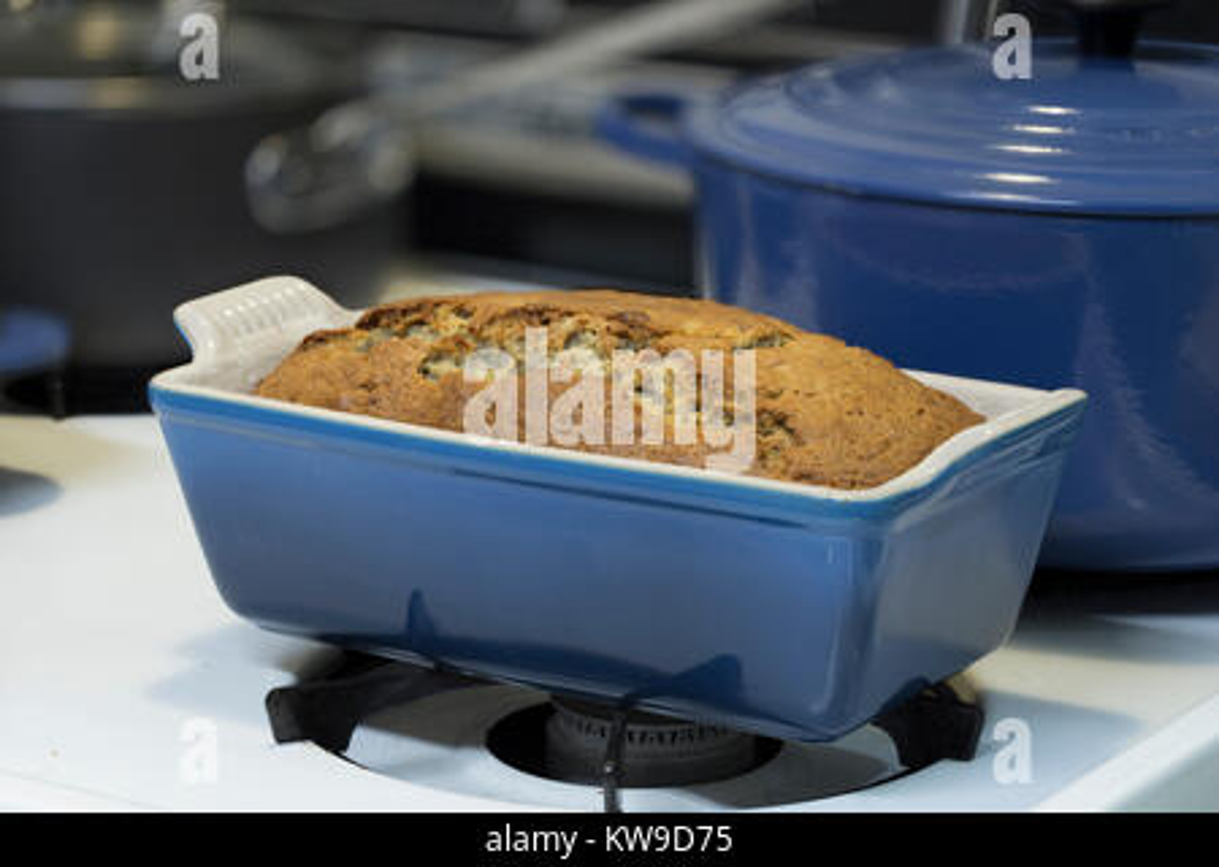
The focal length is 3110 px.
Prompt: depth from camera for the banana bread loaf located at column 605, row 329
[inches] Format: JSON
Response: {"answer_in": 38.2}

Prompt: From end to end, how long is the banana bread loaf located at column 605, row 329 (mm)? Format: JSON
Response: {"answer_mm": 212}

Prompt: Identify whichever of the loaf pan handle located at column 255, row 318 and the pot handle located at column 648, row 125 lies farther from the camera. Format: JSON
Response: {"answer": "pot handle"}

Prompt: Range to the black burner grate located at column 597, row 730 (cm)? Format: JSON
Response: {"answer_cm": 97.5}

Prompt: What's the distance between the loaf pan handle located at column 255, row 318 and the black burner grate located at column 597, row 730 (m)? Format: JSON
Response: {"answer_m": 0.176}

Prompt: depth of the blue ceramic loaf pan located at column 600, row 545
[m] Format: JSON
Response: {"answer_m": 0.892}

